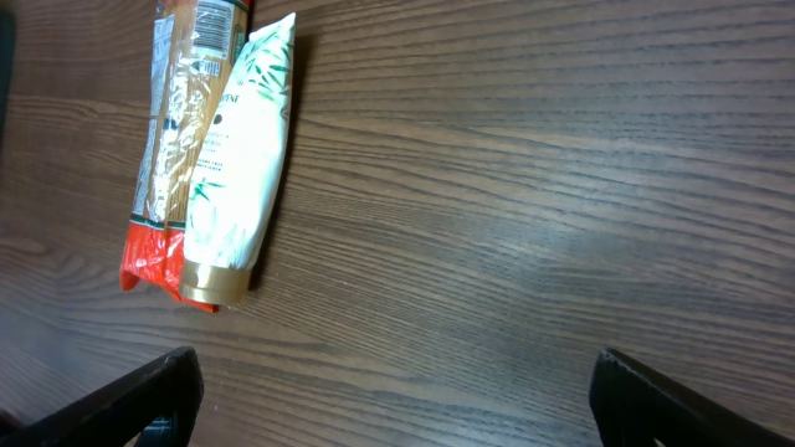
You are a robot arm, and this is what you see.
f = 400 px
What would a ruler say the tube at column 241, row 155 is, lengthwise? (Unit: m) 0.204m
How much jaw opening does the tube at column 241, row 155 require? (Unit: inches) 2.2in
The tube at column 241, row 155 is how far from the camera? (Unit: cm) 28.5cm
